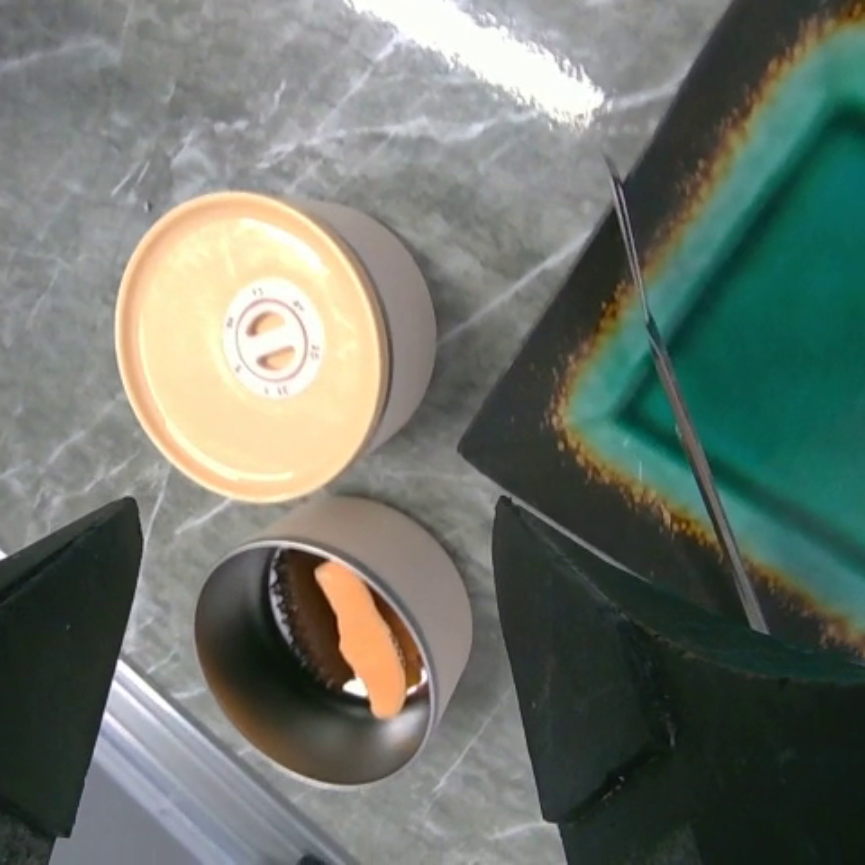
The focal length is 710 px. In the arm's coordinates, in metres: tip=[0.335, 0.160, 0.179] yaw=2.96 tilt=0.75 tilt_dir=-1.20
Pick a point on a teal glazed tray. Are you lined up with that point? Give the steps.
Teal glazed tray: at (766, 211)
Going straight down, the gripper lands at: (486, 393)
Offset right in the image ≈ 0.086 m
Offset up in the image ≈ 0.065 m
Image right, in the arm's axes = (cos(yaw), sin(yaw)) = (cos(2.96), sin(2.96)) = (-0.984, 0.181)
Image up, in the arm's axes = (-sin(yaw), cos(yaw)) = (-0.181, -0.984)
Move = offset right * image right + offset up * image up = 0.086 * (-0.984, 0.181) + 0.065 * (-0.181, -0.984) = (-0.096, -0.048) m
New position = tip + move = (0.335, 0.160) + (-0.096, -0.048) = (0.239, 0.112) m
Length of the move = sqrt((-0.096)^2 + (-0.048)^2) = 0.107 m
Lined up (within 0.02 m)? 0.107 >= 0.02, so no
